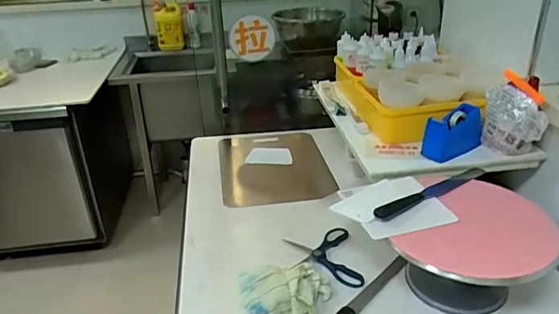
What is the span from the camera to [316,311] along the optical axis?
0.784 m

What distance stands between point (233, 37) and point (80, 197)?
1.362m

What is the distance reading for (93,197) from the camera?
7.933 ft

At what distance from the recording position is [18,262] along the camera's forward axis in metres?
2.371

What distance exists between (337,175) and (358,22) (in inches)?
57.90

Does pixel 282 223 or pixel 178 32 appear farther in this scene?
pixel 178 32

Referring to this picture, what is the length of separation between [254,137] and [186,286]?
71.8 cm

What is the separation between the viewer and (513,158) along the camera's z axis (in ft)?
3.153

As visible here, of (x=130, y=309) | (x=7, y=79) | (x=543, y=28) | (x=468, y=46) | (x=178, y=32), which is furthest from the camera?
(x=178, y=32)

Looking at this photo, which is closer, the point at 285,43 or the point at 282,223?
the point at 282,223

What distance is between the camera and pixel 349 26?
8.032 feet

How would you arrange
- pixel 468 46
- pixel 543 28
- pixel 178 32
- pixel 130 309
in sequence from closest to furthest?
pixel 543 28 < pixel 468 46 < pixel 130 309 < pixel 178 32

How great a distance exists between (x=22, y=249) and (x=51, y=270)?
18.1 centimetres

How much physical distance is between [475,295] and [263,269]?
0.380 metres

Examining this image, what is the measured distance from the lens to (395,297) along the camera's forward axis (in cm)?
81.5

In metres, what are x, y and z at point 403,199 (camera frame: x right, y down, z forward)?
(0.227, 0.077, 0.836)

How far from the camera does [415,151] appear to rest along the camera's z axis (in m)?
0.995

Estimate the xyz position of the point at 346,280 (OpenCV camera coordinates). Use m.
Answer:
(0.127, 0.233, 0.862)

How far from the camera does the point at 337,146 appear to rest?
1.370m

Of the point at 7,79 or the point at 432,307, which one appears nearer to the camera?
the point at 432,307

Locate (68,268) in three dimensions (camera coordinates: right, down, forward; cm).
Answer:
(-105.9, 56.1, 230.3)

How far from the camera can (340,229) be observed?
98.0 cm

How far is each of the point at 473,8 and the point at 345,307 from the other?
0.918 m
